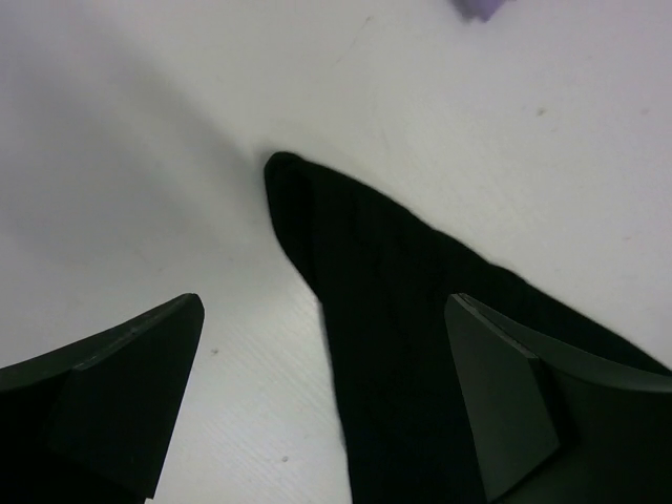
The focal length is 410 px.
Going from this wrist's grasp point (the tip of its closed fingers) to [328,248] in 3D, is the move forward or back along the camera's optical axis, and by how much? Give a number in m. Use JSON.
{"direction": "forward", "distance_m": 0.117}

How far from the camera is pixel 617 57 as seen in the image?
310mm

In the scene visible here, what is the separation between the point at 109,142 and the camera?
0.230 m

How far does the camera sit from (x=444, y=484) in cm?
30.8

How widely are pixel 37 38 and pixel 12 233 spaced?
0.347ft

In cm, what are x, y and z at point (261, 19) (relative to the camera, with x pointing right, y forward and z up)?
(-4.6, 24.3, 14.2)

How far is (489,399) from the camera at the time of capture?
10.8 centimetres

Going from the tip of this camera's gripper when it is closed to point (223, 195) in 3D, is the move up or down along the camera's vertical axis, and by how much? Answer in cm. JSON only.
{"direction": "up", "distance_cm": 5.4}

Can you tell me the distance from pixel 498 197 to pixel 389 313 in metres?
0.116

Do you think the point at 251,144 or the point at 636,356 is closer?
the point at 251,144

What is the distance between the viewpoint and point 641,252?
1.109 ft

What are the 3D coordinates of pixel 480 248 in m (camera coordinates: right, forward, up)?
(0.103, 0.298, 0.007)

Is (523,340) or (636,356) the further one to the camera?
(636,356)

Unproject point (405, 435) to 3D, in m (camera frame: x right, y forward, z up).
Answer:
(0.048, 0.295, -0.128)

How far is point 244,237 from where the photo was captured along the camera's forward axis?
0.834ft

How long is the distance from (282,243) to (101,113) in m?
0.125

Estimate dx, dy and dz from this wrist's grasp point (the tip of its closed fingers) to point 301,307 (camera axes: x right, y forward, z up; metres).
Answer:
(-0.018, 0.120, -0.016)

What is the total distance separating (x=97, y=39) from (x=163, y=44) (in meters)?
0.034

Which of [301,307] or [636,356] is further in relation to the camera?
[636,356]

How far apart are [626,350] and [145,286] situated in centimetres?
37.7

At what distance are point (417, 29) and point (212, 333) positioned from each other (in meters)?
0.237

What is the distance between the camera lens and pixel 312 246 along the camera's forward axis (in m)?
0.264

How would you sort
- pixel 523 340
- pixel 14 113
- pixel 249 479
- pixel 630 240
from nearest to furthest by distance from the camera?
pixel 523 340
pixel 14 113
pixel 249 479
pixel 630 240

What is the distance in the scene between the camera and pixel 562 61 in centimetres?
29.8

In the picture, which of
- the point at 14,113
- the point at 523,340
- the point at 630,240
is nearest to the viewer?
the point at 523,340

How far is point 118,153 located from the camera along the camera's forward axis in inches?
9.11

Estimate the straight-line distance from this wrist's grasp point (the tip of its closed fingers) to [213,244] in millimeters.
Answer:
125
